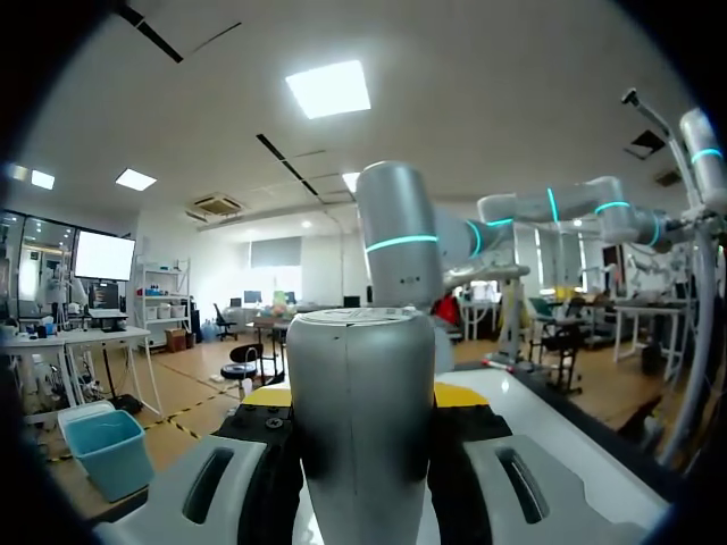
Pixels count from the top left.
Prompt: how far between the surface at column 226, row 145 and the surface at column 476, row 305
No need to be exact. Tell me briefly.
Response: Roughly 4.6 m.

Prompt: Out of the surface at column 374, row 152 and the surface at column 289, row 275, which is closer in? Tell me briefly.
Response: The surface at column 374, row 152 is nearer.

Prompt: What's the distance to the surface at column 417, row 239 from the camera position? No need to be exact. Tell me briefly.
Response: It's roughly 0.3 m from the lens.

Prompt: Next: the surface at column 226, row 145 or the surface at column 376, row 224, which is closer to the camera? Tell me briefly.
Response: The surface at column 376, row 224 is the nearer one.

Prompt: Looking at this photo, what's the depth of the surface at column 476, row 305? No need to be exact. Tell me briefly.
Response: Close to 4.2 m.

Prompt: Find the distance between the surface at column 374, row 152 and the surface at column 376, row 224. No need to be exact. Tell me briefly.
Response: I'd say 2.7 m.

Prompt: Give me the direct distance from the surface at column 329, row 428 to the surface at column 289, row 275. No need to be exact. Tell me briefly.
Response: They're about 5.4 m apart.

